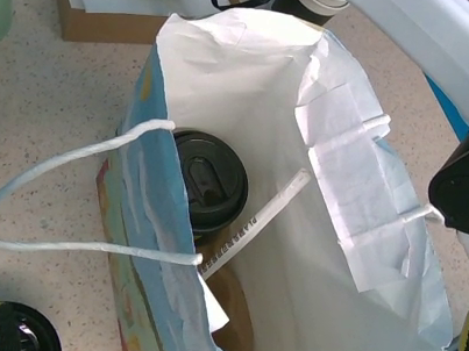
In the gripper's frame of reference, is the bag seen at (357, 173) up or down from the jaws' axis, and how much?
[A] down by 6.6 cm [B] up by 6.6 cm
A
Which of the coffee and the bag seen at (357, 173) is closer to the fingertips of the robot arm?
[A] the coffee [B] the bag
B
